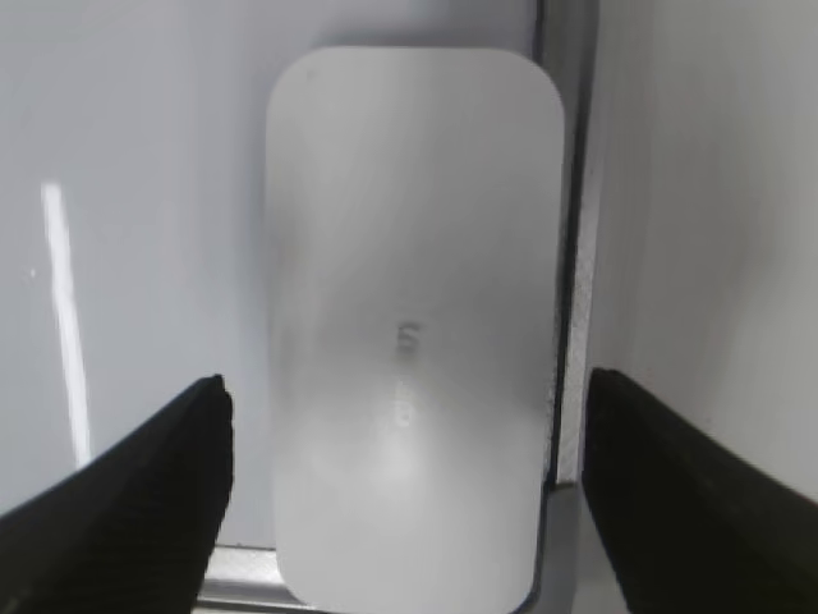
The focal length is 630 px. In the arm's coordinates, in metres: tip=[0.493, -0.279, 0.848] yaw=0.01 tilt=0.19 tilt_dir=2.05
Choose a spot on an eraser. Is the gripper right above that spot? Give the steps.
Eraser: at (412, 321)
Where the gripper would land: (412, 371)
Gap right in the image ≈ 0.000 m
Gap up in the image ≈ 0.011 m
Image right, in the arm's axes = (cos(yaw), sin(yaw)) = (cos(0.01), sin(0.01)) = (1.000, 0.010)
Image up, in the arm's axes = (-sin(yaw), cos(yaw)) = (-0.010, 1.000)
Move = gap right × image right + gap up × image up = 0.000 × (1.000, 0.010) + 0.011 × (-0.010, 1.000) = (0.000, 0.011) m
Goal = tip + move = (0.493, -0.279) + (0.000, 0.011) = (0.493, -0.268) m
Length of the move = √(0.000² + 0.011²) = 0.011 m
Lined up (within 0.02 m)? 0.011 < 0.02, so yes
